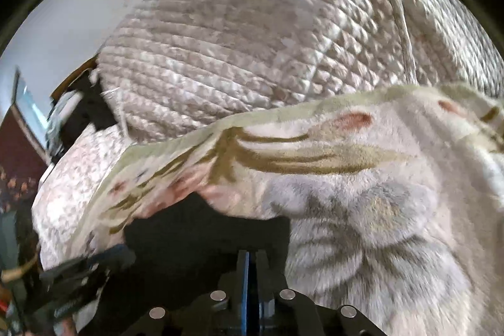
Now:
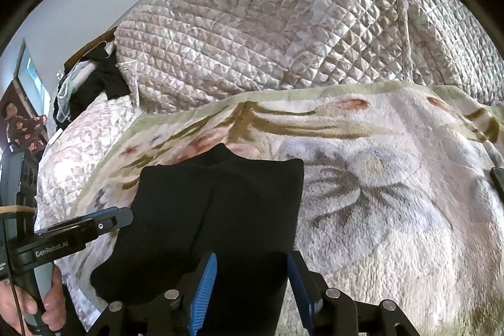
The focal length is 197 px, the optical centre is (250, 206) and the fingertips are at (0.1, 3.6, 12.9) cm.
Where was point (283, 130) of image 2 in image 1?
[270, 165]
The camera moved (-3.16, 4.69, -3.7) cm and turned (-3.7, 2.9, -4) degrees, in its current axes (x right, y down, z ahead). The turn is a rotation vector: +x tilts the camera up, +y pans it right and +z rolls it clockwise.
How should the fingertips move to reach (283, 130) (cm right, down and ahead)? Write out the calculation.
Same point in image 1: (270, 165)
Lens distortion: too large to triangulate
Depth by eye ≈ 26.5 cm
Right of the camera ≈ 4.8 cm
Down from the camera ≈ -11.0 cm
From the fingertips = (right, down, depth) - fingertips = (4.8, -11.0, 26.5) - (0.1, 3.6, 12.9) = (4.7, -14.6, 13.6) cm
Would closing now pinch that exact spot? no
